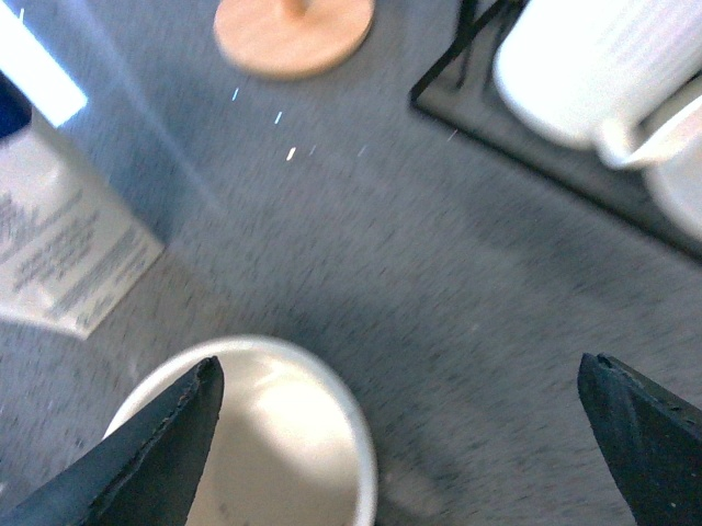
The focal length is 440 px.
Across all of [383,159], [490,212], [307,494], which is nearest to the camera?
[307,494]

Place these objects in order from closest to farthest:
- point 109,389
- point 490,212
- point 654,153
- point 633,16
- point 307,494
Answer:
point 633,16
point 654,153
point 307,494
point 109,389
point 490,212

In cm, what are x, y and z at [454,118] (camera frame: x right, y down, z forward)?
(7.5, -10.9, 31.9)

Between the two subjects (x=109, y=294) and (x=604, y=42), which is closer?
(x=604, y=42)

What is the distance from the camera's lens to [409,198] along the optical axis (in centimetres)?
29.5

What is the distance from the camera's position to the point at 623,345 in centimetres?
24.2

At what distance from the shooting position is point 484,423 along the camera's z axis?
23.0cm

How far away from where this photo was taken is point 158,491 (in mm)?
74

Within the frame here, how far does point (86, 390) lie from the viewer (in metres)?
0.254

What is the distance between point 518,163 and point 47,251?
0.935 ft

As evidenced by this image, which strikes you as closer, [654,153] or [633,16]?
[633,16]

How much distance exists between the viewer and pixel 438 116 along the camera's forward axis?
32.2 cm

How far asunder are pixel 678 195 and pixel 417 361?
5.91 inches

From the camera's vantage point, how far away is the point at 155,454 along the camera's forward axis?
0.239 feet

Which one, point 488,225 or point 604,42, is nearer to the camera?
point 604,42

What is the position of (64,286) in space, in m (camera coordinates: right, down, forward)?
(-0.155, 0.010, 0.233)

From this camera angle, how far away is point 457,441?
0.227 meters

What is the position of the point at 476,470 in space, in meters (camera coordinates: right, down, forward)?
(0.064, 0.103, 0.221)

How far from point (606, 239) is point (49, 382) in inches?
13.77

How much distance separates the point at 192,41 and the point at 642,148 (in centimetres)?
36.4

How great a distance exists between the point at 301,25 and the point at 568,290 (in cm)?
29.9

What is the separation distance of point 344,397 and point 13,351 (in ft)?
0.758

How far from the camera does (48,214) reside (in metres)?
0.206
